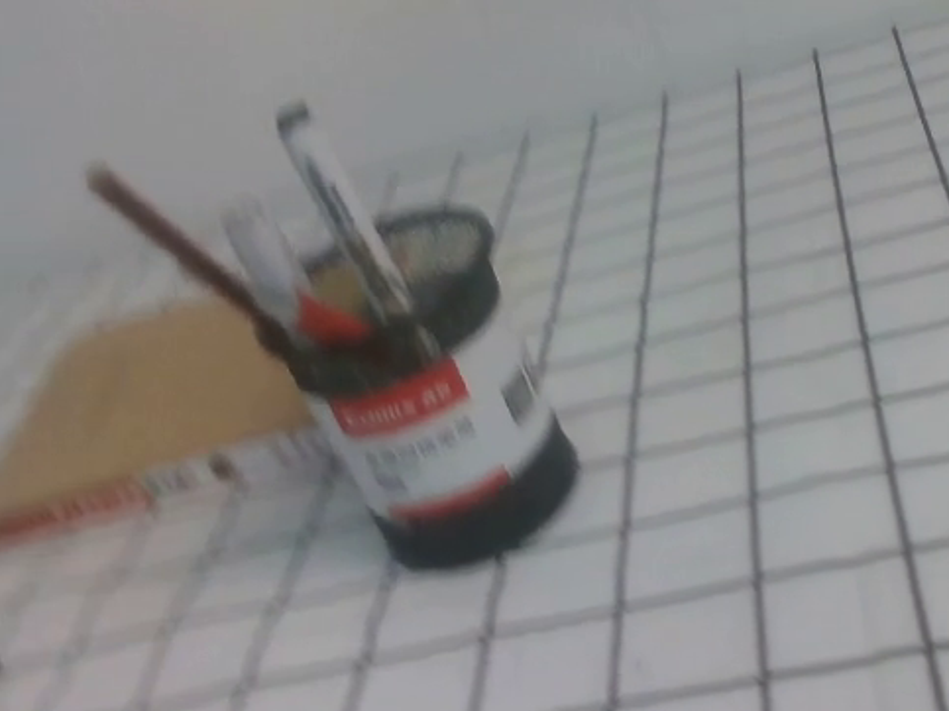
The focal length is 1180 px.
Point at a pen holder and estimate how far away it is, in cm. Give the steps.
Location: (452, 446)
Edges: (336, 453), (520, 340)
Size in pixels = sqrt((520 - 336)**2 + (453 - 340)**2) = 216 px
Actual size ~ 7.6 cm
Distance = focal length * actual size / size in pixels = 1180 * 7.6 / 216 = 41.5 cm
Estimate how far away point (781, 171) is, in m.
0.616
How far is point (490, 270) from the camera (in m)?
0.417
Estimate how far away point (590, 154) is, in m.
0.726
